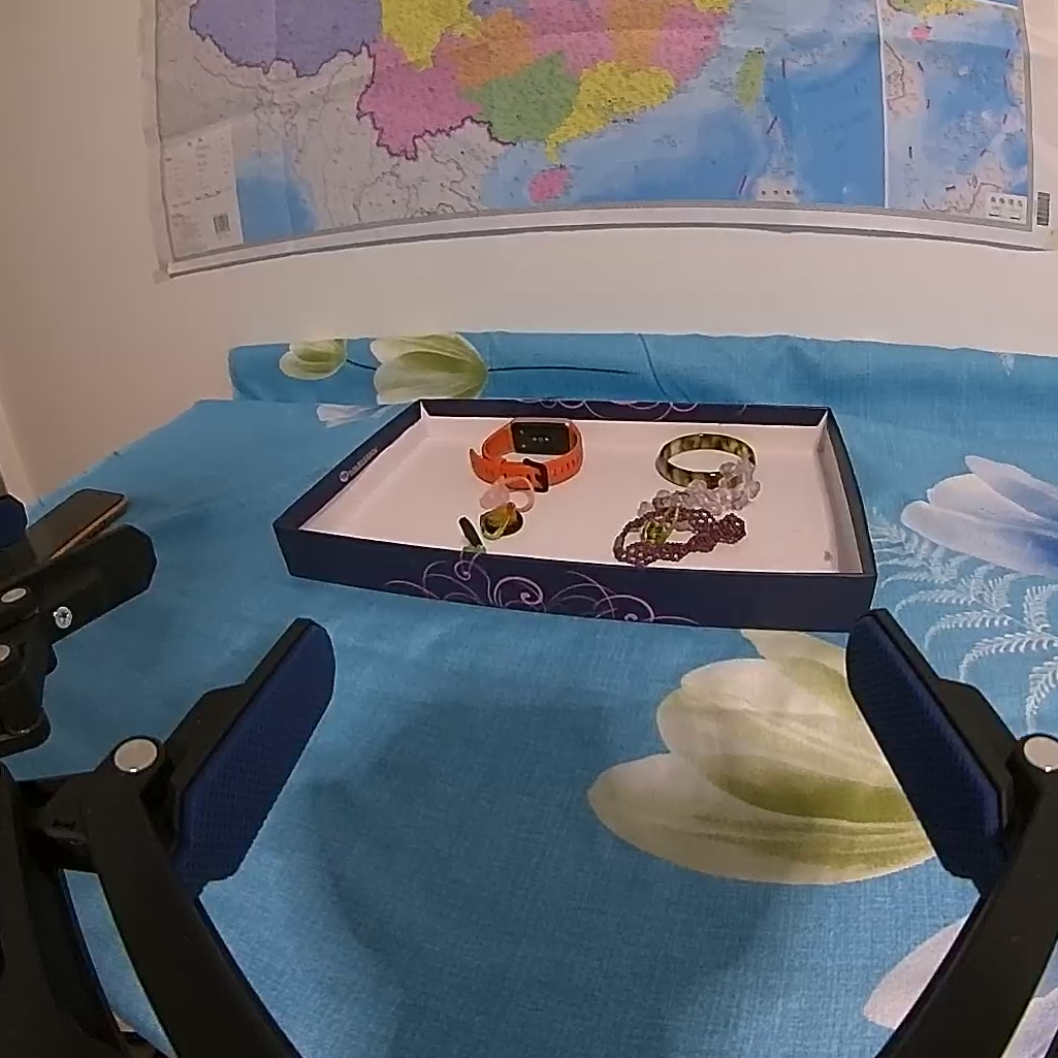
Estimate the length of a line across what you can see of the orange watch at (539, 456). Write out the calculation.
Physical span: about 7.2 cm
Edges: (470, 456), (582, 456)
Span in the image = 582 - 470 = 112 px
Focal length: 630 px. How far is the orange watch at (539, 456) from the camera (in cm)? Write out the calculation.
Depth = focal length * physical span / span in the image = 630 * 7.2 / 112 = 40.5 cm
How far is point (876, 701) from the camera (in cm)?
9.2
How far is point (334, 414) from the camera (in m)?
0.528
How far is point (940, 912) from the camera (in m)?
0.128
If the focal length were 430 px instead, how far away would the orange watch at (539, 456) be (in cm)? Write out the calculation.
Depth = focal length * physical span / span in the image = 430 * 7.2 / 112 = 27.6 cm
